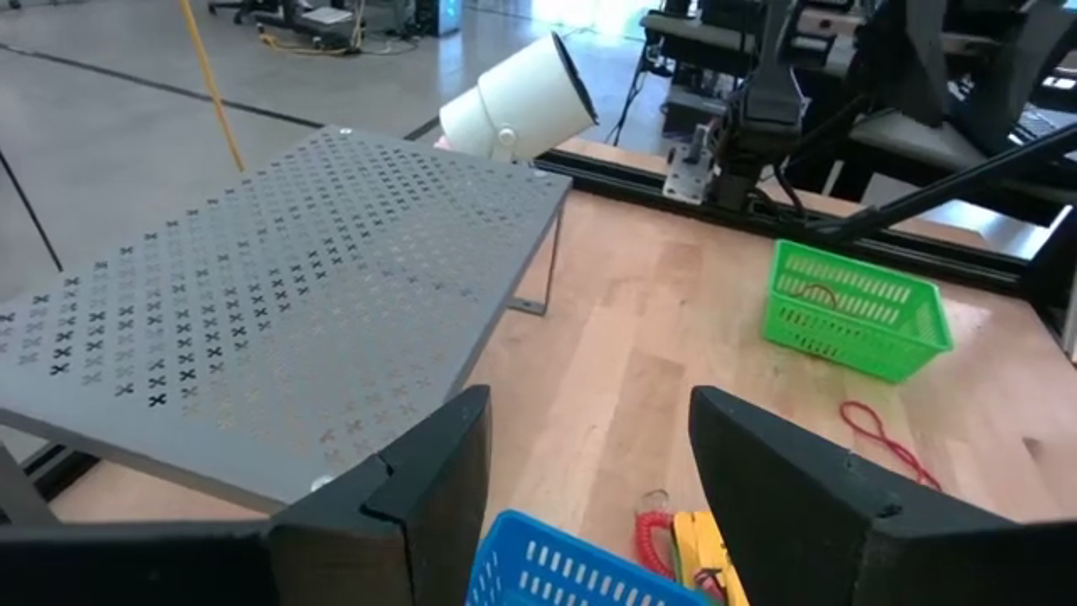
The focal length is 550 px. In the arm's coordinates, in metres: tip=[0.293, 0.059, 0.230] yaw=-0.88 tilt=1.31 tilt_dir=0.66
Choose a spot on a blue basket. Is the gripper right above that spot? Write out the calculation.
Blue basket: at (535, 566)
Where the gripper would land: below the picture
Error right in the picture ≈ 0.010 m
Error up in the picture ≈ 0.081 m
Picture right, in the arm's axes = (cos(yaw), sin(yaw)) = (cos(-0.88), sin(-0.88)) = (0.637, -0.771)
Picture up, in the arm's axes = (-sin(yaw), cos(yaw)) = (0.771, 0.637)
Move = error right × picture right + error up × picture up = 0.010 × (0.637, -0.771) + 0.081 × (0.771, 0.637) = (0.069, 0.044) m
Goal = tip + move = (0.293, 0.059) + (0.069, 0.044) = (0.362, 0.103) m
Distance to move = √(0.069² + 0.044²) = 0.082 m
Lined up (within 0.02 m)? 0.082 ≥ 0.02, so no
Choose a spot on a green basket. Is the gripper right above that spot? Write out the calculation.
Green basket: at (854, 330)
Where the gripper would land: below the picture
Error right in the picture ≈ 0.282 m
Error up in the picture ≈ 0.297 m
Picture right, in the arm's axes = (cos(yaw), sin(yaw)) = (cos(-0.88), sin(-0.88)) = (0.637, -0.771)
Picture up, in the arm's axes = (-sin(yaw), cos(yaw)) = (0.771, 0.637)
Move = error right × picture right + error up × picture up = 0.282 × (0.637, -0.771) + 0.297 × (0.771, 0.637) = (0.409, -0.028) m
Goal = tip + move = (0.293, 0.059) + (0.409, -0.028) = (0.702, 0.031) m
Distance to move = √(0.409² + (-0.028)²) = 0.410 m
Lined up (within 0.02 m)? 0.410 ≥ 0.02, so no
